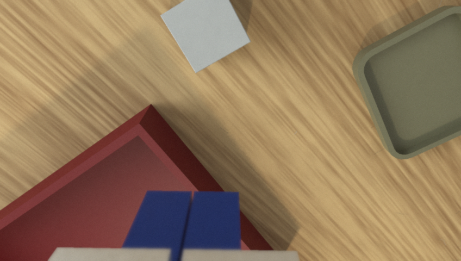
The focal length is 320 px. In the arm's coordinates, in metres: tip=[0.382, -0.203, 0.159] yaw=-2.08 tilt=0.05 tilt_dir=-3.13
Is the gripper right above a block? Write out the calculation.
Block: at (205, 30)
Spot straight below the gripper: (210, 85)
Error right in the image ≈ -0.002 m
Error up in the image ≈ 0.042 m
Image right, in the arm's axes = (cos(yaw), sin(yaw)) = (cos(-2.08), sin(-2.08)) = (-0.487, -0.873)
Image up, in the arm's axes = (-sin(yaw), cos(yaw)) = (0.873, -0.487)
Move = error right * image right + error up * image up = -0.002 * (-0.487, -0.873) + 0.042 * (0.873, -0.487) = (0.038, -0.019) m
Target = tip + move = (0.382, -0.203) + (0.038, -0.019) = (0.420, -0.222) m
Length of the move = sqrt(0.038^2 + (-0.019)^2) = 0.042 m
Lined up (within 0.02 m)? 0.042 >= 0.02, so no
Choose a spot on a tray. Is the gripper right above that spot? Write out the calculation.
Tray: at (415, 83)
Spot straight below the gripper: (210, 85)
Error right in the image ≈ 0.148 m
Error up in the image ≈ 0.004 m
Image right, in the arm's axes = (cos(yaw), sin(yaw)) = (cos(-2.08), sin(-2.08)) = (-0.487, -0.873)
Image up, in the arm's axes = (-sin(yaw), cos(yaw)) = (0.873, -0.487)
Move = error right * image right + error up * image up = 0.148 * (-0.487, -0.873) + 0.004 * (0.873, -0.487) = (-0.069, -0.131) m
Target = tip + move = (0.382, -0.203) + (-0.069, -0.131) = (0.313, -0.334) m
Length of the move = sqrt((-0.069)^2 + (-0.131)^2) = 0.148 m
Lined up (within 0.02 m)? 0.148 >= 0.02, so no
